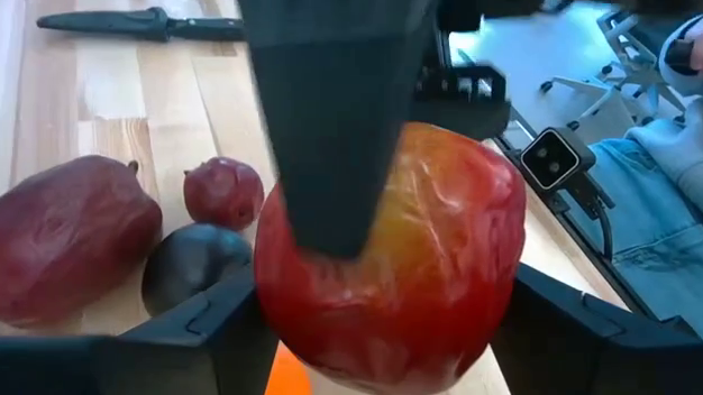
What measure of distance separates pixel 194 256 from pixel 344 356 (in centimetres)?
12.9

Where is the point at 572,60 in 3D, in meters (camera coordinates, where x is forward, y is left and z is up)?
(2.929, -1.791, 1.116)

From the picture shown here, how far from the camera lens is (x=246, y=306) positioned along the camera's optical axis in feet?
0.232

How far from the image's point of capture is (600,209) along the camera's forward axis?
31.7 cm

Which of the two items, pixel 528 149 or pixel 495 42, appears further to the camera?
pixel 495 42

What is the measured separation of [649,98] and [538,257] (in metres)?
3.163

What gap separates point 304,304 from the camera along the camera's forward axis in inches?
2.69

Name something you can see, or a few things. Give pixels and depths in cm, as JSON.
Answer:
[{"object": "dark plum", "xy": [194, 269], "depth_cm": 17.3}, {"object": "large dark red fruit", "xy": [70, 235], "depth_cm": 16.3}, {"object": "red-and-yellow apple", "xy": [395, 258], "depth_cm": 6.6}, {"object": "slim black knife", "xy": [143, 25], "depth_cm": 33.3}, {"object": "small red pomegranate", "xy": [224, 190], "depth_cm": 21.2}]

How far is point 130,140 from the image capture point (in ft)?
0.870

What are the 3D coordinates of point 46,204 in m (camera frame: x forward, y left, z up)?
(0.165, 0.139, -0.003)

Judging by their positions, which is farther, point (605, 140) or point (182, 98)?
point (605, 140)

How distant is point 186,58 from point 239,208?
0.662 feet

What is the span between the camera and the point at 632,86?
2.708 meters

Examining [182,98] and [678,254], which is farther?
[678,254]

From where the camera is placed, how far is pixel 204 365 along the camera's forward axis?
0.056 m

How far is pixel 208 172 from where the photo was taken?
215 mm

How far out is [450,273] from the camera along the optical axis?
2.59 inches
